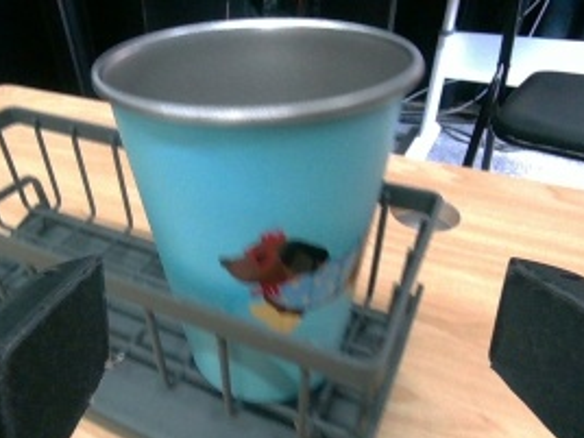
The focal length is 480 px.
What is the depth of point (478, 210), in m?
0.35
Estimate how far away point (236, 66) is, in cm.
16.1
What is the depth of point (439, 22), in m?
1.73
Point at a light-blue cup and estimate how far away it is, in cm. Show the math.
Position in the image: (238, 214)
Opposite edges: (116, 118), (375, 196)
Apparent size = √((375 - 116)² + (196 - 118)²) = 270 px
True size ≈ 7.0 cm
Distance from the camera = focal length · true size / apparent size = 480 · 7.0 / 270 = 12.4 cm
